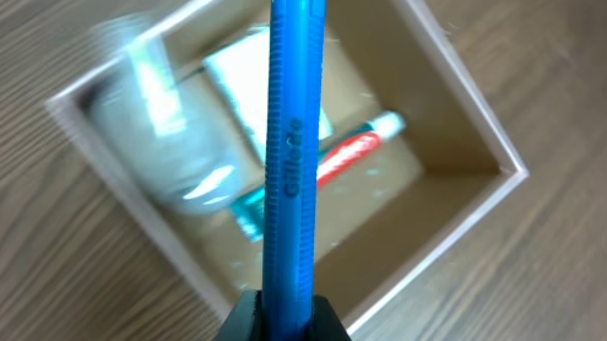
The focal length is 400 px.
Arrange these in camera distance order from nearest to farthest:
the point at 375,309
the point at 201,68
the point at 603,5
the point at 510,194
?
the point at 375,309
the point at 201,68
the point at 510,194
the point at 603,5

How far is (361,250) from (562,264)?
224mm

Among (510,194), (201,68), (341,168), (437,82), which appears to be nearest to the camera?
(437,82)

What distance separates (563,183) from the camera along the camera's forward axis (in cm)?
38.5

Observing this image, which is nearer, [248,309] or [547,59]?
[248,309]

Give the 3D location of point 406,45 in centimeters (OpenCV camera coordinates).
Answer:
(6.4, -7.8, 25.2)

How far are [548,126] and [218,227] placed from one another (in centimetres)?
31.3

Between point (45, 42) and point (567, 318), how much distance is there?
0.500 meters

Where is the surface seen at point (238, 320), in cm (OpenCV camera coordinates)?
(-1.2, 2.8, 7.5)

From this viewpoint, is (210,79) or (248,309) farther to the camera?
(210,79)

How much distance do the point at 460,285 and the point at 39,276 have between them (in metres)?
0.334

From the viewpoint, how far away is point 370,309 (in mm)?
222

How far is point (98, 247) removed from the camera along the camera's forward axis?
27.5 cm

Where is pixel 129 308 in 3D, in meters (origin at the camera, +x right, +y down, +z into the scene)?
(-0.126, 0.100, 0.281)

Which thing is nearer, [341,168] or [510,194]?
[341,168]

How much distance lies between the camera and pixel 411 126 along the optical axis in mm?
311

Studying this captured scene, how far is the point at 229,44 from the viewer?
27.0 centimetres

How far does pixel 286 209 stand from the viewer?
2.96 inches

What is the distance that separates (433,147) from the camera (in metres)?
0.303

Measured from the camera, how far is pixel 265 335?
79 mm

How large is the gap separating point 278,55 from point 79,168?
251mm

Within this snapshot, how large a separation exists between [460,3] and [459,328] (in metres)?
0.283

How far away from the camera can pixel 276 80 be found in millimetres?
74
